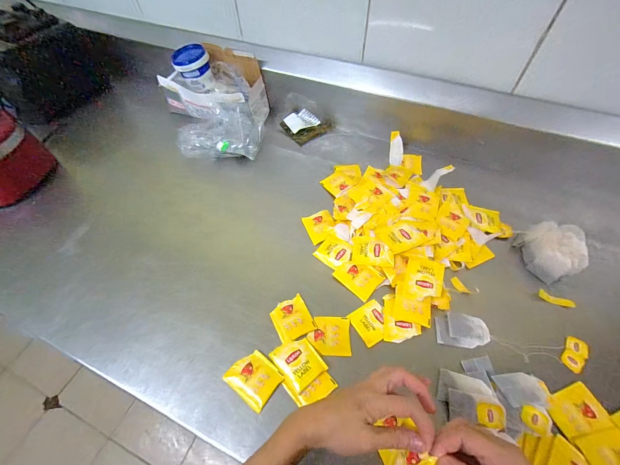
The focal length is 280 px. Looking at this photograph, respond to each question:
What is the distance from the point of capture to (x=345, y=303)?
19.53 inches

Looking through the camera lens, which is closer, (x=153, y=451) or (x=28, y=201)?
(x=28, y=201)

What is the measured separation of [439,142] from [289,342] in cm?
56.1

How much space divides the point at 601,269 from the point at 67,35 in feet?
4.294

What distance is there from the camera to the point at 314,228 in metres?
0.546

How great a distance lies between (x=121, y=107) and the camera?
810mm

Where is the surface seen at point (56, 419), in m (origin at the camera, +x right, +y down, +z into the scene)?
(-1.014, 0.751, 1.137)

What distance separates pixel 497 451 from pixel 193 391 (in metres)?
0.360

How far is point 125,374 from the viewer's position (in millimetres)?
405

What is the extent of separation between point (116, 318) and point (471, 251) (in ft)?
2.002

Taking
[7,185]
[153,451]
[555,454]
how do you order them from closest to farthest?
1. [555,454]
2. [7,185]
3. [153,451]

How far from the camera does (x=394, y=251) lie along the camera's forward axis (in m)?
0.487

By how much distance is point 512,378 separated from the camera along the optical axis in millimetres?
386

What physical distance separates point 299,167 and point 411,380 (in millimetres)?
497

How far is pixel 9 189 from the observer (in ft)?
1.979

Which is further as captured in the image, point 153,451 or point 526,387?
point 153,451

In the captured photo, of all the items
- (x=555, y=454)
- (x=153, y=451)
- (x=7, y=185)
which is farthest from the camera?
(x=153, y=451)

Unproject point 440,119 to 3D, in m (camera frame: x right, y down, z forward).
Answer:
(0.295, -0.256, 0.641)

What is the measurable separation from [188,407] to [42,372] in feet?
4.453

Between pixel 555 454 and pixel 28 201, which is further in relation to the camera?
pixel 28 201

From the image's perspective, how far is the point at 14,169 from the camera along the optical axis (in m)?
0.587

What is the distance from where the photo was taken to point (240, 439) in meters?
0.363

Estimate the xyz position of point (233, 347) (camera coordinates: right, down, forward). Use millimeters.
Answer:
(-116, 174, 431)
